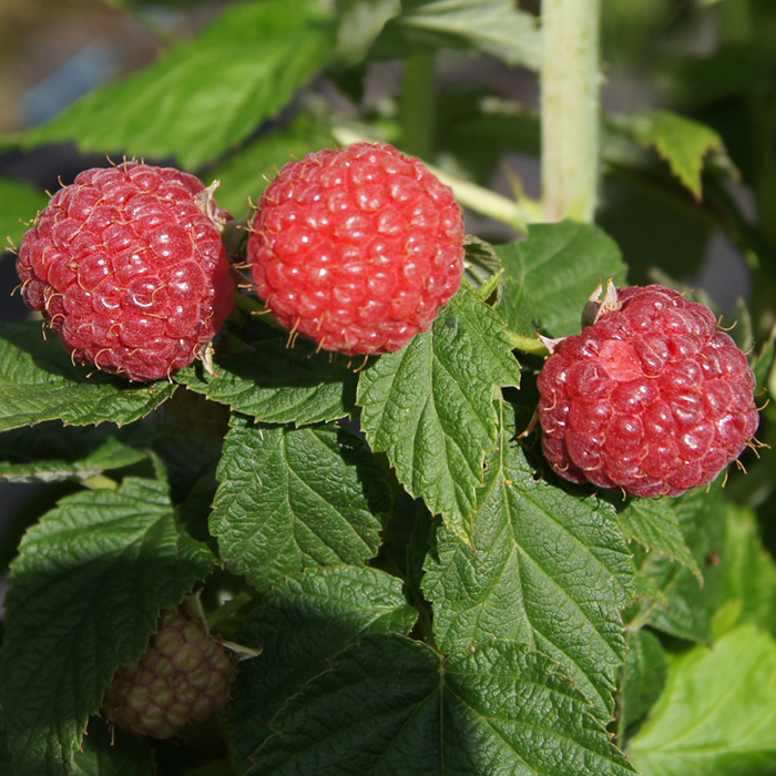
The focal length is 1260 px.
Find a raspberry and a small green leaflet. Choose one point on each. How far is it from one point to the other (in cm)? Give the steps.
Raspberry: at (646, 398), depth ≈ 11.2 cm
Small green leaflet: at (535, 577), depth ≈ 11.9 cm
Offset across the image ≈ 1.9 cm
Depth offset = 11.9 - 11.2 = 0.7 cm
Distance = √(offset across the image² + depth offset²) = √(1.9² + 0.7²) = 2.0 cm
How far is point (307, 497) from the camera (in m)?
0.122
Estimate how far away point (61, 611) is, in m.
0.127
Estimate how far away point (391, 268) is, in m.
0.106
